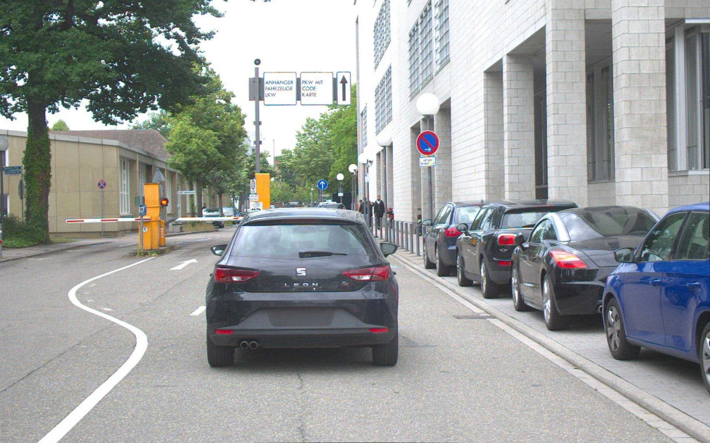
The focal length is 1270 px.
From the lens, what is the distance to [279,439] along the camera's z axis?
8.10 metres

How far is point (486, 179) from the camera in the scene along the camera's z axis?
3559 cm

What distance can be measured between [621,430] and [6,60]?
37.6 m

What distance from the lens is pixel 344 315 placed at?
10.6 meters

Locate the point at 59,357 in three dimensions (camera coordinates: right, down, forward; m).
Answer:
(-2.86, 1.36, 12.33)

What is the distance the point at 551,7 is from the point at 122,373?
16578 mm

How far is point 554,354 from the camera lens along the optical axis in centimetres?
1273

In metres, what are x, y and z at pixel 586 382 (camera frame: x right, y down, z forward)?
(2.00, 1.40, 10.83)

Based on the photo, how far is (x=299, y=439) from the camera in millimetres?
8141

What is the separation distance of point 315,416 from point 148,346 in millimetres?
4631

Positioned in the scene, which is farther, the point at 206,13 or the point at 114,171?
the point at 114,171

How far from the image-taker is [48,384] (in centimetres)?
1056

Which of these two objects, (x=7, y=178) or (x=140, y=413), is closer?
(x=140, y=413)

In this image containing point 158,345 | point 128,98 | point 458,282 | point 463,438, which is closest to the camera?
point 463,438

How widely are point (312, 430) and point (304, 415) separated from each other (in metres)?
0.63

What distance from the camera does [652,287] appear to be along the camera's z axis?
10.7 metres

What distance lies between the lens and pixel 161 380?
1085 centimetres

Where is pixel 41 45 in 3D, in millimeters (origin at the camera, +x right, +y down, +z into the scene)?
(-10941, -6004, 44576)

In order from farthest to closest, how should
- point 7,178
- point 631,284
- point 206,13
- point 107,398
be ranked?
1. point 7,178
2. point 206,13
3. point 631,284
4. point 107,398

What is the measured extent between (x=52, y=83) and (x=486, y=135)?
20717 mm

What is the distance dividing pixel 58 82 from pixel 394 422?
37.8 m

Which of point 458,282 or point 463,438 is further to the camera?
point 458,282

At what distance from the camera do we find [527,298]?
16973mm
